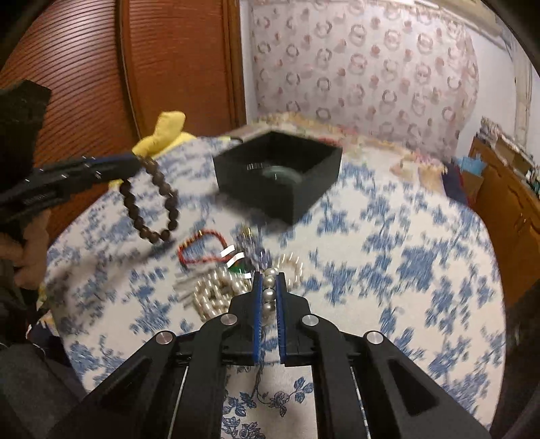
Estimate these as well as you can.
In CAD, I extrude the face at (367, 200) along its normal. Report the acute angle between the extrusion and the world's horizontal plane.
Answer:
90 degrees
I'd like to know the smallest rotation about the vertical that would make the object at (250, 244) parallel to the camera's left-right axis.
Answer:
68 degrees
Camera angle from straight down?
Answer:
47 degrees
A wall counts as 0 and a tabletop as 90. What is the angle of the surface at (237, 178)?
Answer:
1 degree
